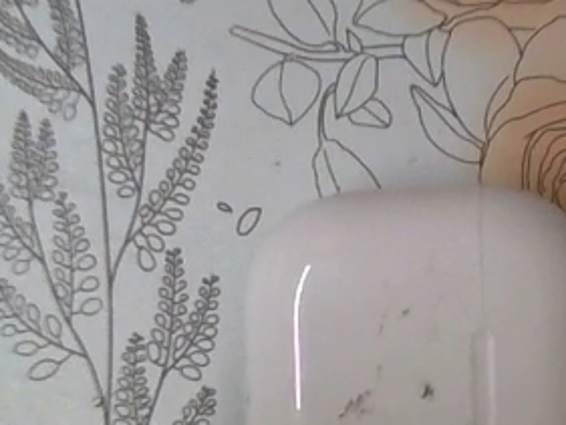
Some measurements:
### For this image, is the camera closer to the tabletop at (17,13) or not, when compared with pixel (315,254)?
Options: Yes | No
No

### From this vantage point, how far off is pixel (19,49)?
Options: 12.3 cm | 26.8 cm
12.3 cm

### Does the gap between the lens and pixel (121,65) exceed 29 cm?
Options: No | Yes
No

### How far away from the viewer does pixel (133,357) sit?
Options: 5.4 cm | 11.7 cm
11.7 cm

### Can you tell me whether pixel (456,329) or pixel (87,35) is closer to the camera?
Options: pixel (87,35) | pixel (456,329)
pixel (456,329)

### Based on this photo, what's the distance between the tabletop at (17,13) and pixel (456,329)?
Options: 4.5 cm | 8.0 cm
8.0 cm

